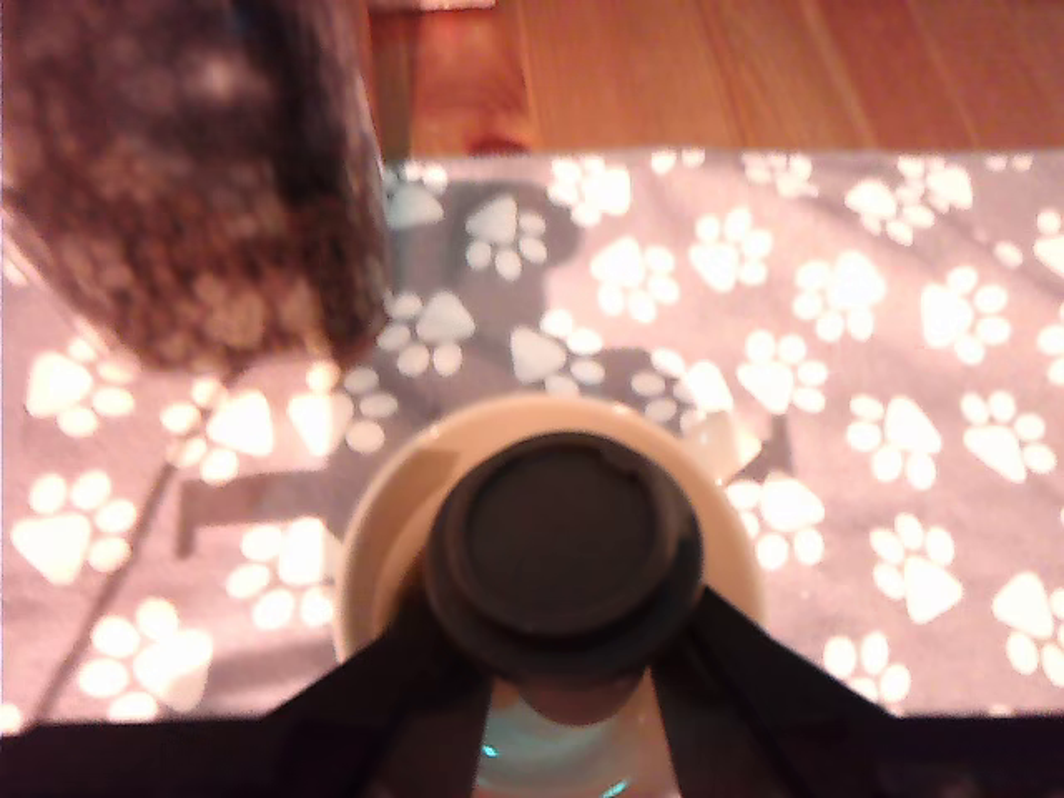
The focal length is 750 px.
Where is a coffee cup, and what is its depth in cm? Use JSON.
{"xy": [374, 557], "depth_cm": 15.3}
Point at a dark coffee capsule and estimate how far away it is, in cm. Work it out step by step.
Location: (564, 557)
Edge pixels: (484, 665), (646, 456)
Span in pixels = √((646 - 484)² + (665 - 456)²) = 264 px
True span ≈ 3.3 cm
Depth = focal length · true span / span in pixels = 750 · 3.3 / 264 = 9.4 cm
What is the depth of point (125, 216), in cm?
17.0
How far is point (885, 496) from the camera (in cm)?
24.1
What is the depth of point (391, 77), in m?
0.29
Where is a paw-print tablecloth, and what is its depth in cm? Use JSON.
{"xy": [863, 364], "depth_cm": 26.1}
